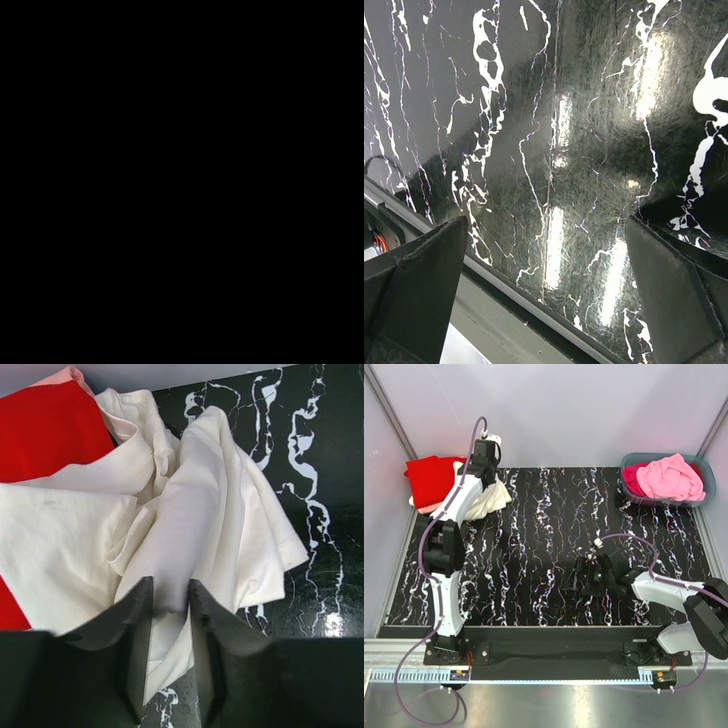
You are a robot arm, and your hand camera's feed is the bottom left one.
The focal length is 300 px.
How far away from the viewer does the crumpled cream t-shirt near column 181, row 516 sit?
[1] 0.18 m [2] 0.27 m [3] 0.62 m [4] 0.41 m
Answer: 1
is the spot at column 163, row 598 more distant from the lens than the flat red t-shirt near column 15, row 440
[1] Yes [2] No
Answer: 2
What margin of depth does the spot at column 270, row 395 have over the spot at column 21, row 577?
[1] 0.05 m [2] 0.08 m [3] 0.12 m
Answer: 3
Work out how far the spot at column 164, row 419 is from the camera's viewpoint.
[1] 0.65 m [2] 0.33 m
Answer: 2
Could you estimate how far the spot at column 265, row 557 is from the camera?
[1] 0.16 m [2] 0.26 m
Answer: 2
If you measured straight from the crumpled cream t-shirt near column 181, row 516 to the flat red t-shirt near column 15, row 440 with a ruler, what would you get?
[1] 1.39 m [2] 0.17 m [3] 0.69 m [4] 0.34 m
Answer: 2
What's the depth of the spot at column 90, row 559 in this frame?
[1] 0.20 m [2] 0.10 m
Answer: 1
